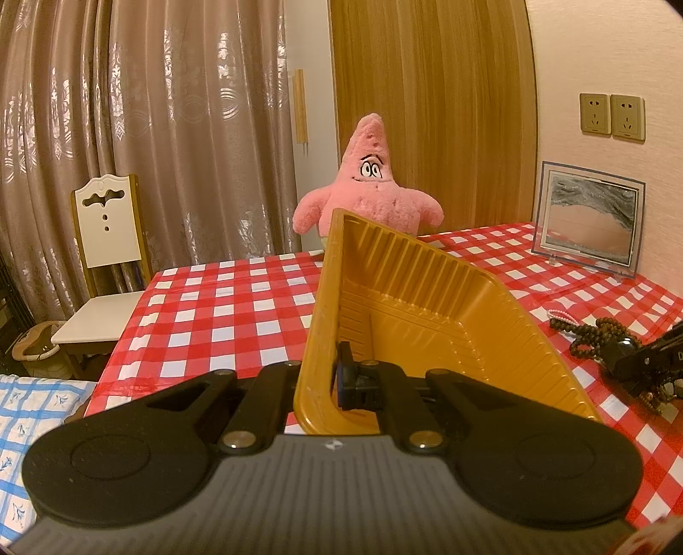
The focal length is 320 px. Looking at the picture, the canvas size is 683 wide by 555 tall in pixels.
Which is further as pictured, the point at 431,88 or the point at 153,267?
the point at 153,267

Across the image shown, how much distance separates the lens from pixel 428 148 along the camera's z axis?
0.572 m

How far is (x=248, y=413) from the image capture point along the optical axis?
2.69 inches

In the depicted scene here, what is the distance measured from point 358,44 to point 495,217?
0.482 meters

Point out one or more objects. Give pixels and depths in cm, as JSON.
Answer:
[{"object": "red checked tablecloth", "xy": [222, 316], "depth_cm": 38.9}, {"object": "golden plastic tray", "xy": [427, 308], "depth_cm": 32.7}, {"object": "pink starfish plush", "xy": [372, 179], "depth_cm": 47.7}, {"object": "white chair", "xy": [110, 245], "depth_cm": 114.8}]

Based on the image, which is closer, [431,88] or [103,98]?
[431,88]

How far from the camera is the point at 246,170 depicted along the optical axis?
1281mm

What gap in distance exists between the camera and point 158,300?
427mm

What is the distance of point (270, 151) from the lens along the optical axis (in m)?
1.288

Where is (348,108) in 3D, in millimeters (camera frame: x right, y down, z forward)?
(27, -288, 510)

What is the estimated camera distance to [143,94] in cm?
104.2

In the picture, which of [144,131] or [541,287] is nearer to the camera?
[541,287]

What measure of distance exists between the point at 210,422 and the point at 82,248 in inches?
60.73

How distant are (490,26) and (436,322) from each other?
2.184 ft

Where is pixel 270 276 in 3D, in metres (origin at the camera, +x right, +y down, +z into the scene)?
(-0.099, 0.009, 0.495)

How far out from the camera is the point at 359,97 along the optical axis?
50.6cm

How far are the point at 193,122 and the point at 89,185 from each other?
546mm

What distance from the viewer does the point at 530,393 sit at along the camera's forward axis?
192 mm
